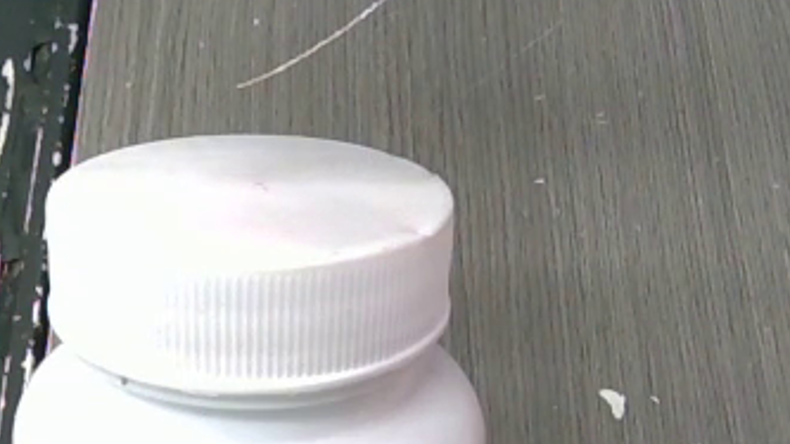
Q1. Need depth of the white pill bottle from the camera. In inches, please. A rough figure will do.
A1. approx. 3 in

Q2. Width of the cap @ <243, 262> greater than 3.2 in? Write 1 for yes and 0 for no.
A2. 0

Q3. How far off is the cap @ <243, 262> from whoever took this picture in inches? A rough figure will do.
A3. approx. 3 in

